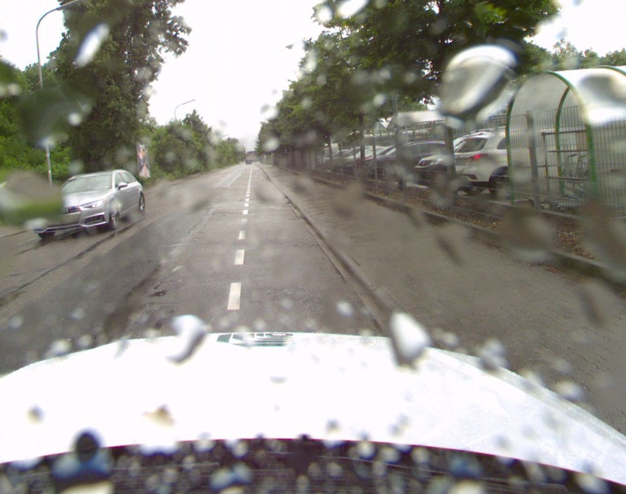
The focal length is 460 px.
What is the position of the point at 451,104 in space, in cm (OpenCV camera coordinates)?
(284, -294, 978)

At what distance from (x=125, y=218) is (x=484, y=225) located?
8187mm

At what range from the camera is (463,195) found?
1141cm

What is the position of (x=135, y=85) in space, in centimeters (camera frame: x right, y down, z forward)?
(-1355, -1196, 3257)

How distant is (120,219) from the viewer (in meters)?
10.9

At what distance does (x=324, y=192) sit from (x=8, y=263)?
11.0 meters

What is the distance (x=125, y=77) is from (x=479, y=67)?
28911 millimetres

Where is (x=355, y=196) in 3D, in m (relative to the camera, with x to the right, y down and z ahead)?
(1.23, -1.56, 14.41)

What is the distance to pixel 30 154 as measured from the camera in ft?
214

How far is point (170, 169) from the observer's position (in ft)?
157

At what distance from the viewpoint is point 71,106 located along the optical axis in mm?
31162

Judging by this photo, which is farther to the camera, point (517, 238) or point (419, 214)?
point (419, 214)

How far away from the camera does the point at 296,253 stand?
23.7ft

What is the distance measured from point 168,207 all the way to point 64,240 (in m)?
5.47

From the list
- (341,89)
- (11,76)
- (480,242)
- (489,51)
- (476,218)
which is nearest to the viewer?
(480,242)

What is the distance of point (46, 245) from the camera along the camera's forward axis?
32.9 ft

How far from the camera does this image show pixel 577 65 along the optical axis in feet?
260

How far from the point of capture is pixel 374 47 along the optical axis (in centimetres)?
932

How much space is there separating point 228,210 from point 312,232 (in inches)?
193

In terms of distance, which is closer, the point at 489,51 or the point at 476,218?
the point at 476,218

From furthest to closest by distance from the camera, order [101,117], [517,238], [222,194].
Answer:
[101,117] > [222,194] > [517,238]

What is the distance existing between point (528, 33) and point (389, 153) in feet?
13.5

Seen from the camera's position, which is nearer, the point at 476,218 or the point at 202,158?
the point at 476,218
